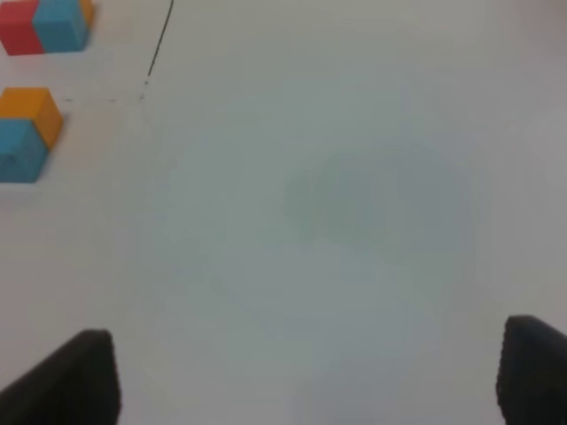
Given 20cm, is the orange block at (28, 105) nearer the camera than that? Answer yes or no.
No.
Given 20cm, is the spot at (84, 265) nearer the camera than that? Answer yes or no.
No.
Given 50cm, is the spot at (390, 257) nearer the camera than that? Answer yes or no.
Yes.
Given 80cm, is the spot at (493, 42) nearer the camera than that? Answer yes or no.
Yes.
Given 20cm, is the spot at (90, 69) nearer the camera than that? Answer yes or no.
No.
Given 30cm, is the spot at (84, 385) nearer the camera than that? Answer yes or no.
Yes.
